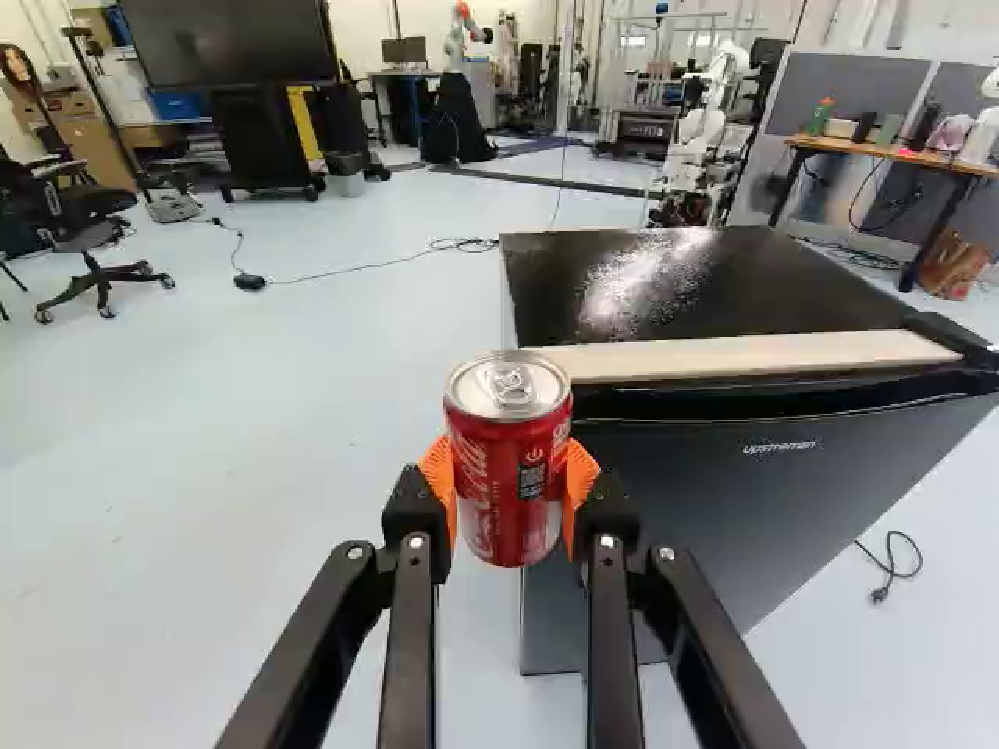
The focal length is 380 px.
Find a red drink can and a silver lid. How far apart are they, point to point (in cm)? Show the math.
Red drink can: pixel (511, 468), depth ≈ 16.8 cm
Silver lid: pixel (511, 384), depth ≈ 17.4 cm
Gap across the image ≈ 3.8 cm
Depth gap = 17.4 - 16.8 = 0.6 cm
Total distance = √(gap across the image² + depth gap²) = √(3.8² + 0.6²) = 3.8 cm
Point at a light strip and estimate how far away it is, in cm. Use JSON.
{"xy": [751, 358], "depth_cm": 35.7}
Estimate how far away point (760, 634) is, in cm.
89.8
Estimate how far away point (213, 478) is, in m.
1.164
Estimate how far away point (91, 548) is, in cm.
97.7
